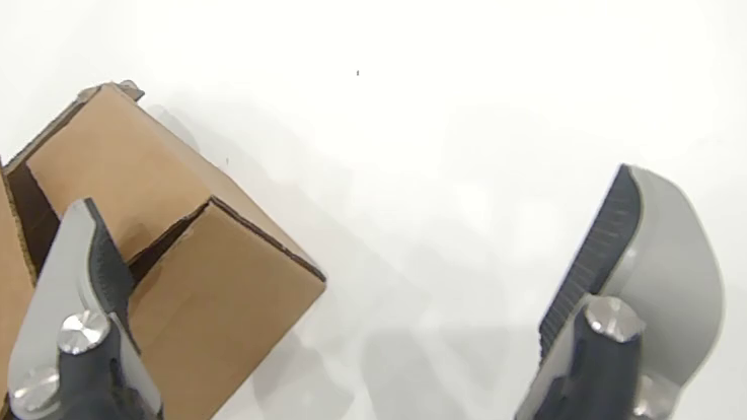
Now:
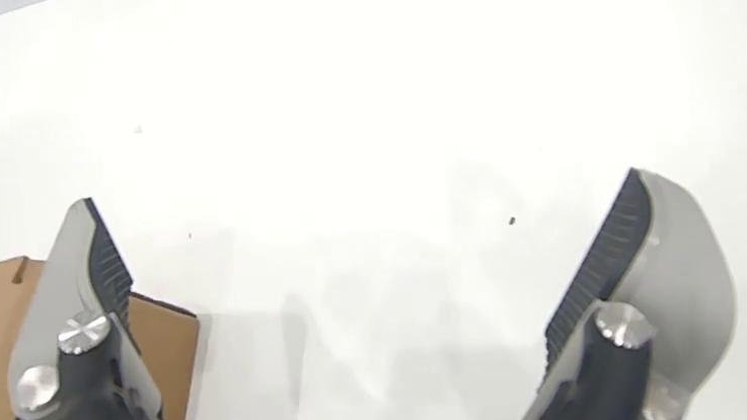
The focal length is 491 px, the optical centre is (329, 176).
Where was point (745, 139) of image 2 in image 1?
out of view
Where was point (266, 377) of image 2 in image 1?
[446, 223]
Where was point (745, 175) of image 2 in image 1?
out of view
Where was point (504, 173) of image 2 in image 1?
out of view
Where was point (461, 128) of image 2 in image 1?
out of view
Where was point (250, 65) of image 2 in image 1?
out of view
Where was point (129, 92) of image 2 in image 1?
out of view
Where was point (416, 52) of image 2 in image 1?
out of view
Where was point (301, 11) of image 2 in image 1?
out of view
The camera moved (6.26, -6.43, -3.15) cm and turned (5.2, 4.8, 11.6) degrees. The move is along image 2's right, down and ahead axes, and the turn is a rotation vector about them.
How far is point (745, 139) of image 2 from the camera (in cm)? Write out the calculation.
In image 1: out of view, so can't triangulate
Estimated depth ≈ 19.5 cm
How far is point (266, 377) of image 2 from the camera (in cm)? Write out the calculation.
In image 1: (446, 223)
Lens distortion: small
Without the rotation = (446, 223) rotated by (-5.2, -4.8, -11.6) degrees = (416, 247)
Disparity in x = 416 − 266 = 150 px
Pixels from centre = 416 − 329 = 87 px
Depth = (focal length × move right − pixels from centre × move ahead) / disparity = (491 × 6.26 − 87 × (-3.15)) / 150 = (3073.66 − (-274.05)) / 150 = 3347.71 / 150 = 22.3 cm
